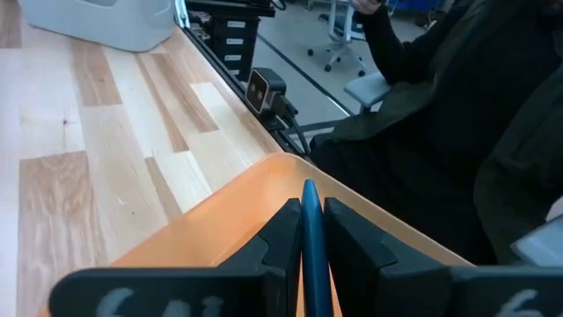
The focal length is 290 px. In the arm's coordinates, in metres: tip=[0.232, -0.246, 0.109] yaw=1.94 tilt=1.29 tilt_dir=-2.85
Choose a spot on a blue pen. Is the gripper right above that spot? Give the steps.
Blue pen: at (310, 231)
Where the gripper would land: (310, 210)
Error right in the picture ≈ -0.003 m
Error up in the picture ≈ -0.016 m
Picture right, in the arm's axes = (cos(yaw), sin(yaw)) = (cos(1.94), sin(1.94)) = (-0.361, 0.933)
Picture up, in the arm's axes = (-sin(yaw), cos(yaw)) = (-0.933, -0.361)
Move = error right · picture right + error up · picture up = -0.003 · (-0.361, 0.933) + (-0.016) · (-0.933, -0.361) = (0.016, 0.003) m
New position = tip + move = (0.232, -0.246) + (0.016, 0.003) = (0.248, -0.243) m
Length of the move = √(0.016² + 0.003²) = 0.016 m
Lined up (within 0.02 m)? 0.016 < 0.02, so yes
